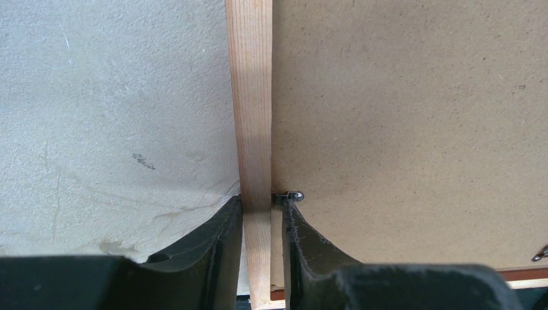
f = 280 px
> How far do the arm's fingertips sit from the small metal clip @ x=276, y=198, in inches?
0.3 in
